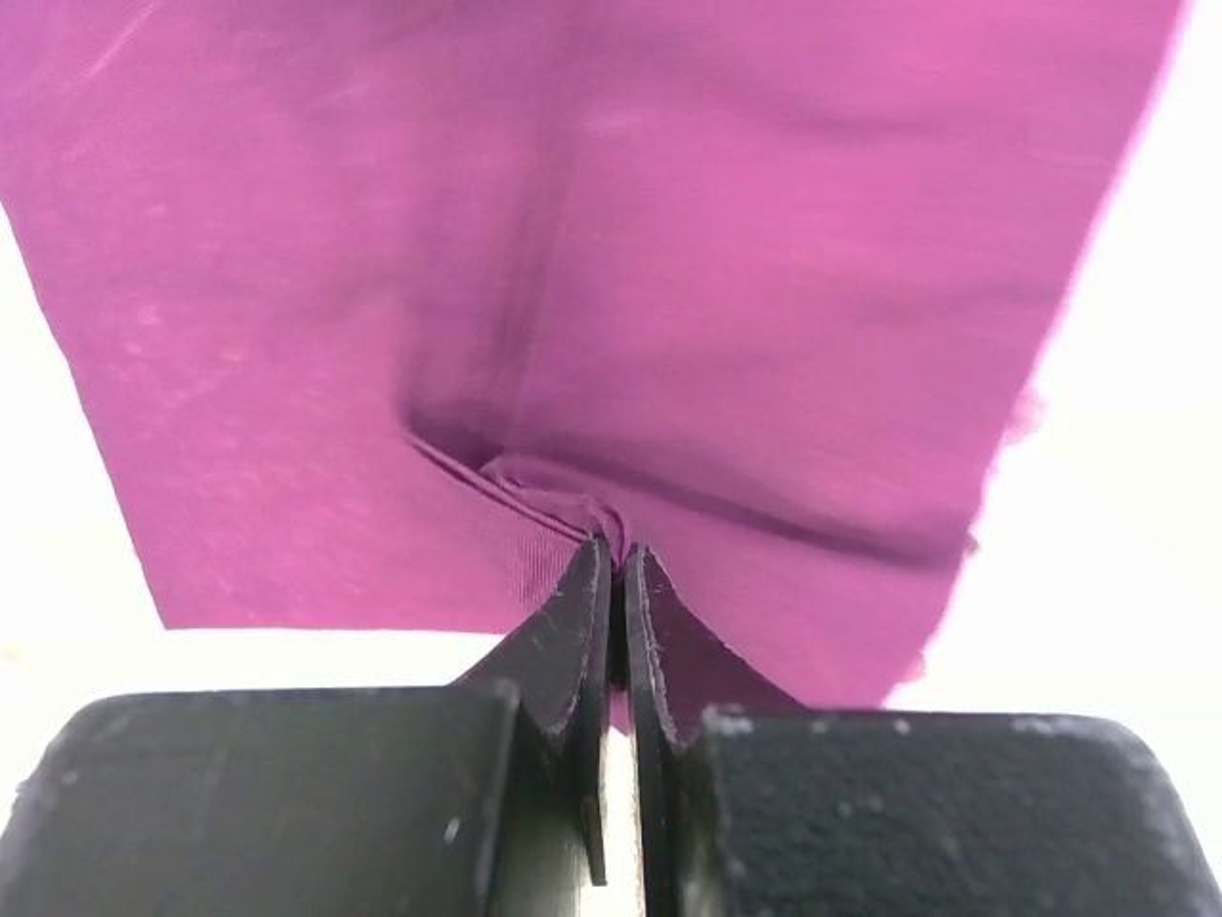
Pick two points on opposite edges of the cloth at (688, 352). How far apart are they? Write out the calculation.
Physical size ≈ 27.7 cm
Opposite edges: (65, 352), (1037, 352)
Apparent size = 1037 − 65 = 972 px
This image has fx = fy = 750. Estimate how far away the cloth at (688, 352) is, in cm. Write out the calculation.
Distance = focal length × physical size / apparent size = 750 × 27.7 / 972 = 21.4 cm
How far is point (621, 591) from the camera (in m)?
0.12
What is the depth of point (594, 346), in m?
0.22
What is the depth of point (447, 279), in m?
0.20
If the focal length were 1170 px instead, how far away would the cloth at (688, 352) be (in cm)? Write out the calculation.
Distance = focal length × physical size / apparent size = 1170 × 27.7 / 972 = 33.3 cm
